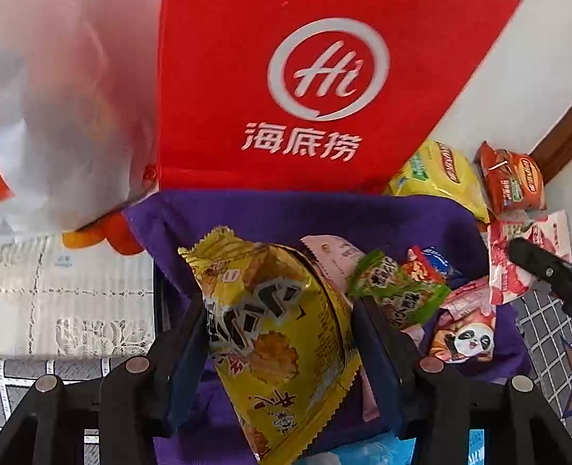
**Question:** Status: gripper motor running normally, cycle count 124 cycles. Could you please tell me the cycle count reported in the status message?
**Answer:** The reported cycle count is 124 cycles.

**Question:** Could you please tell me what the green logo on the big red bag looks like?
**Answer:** The logo is white, an H-like letter in a circle.

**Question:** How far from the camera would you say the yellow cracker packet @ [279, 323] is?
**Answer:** 9.6 centimetres from the camera.

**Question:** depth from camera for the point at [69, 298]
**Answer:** I'd say 20.9 centimetres.

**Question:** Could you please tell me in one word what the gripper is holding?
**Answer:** Packet

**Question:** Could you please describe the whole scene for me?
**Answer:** A dark gripper is over a purple container that has several colourful snack packets inside. A red bag with a white circular logo and white Chinese characters stands behind it, with more packets off to the right. A cloudy plastic bag is on the left.

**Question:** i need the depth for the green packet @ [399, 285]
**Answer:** About 23.6 centimetres from the camera.

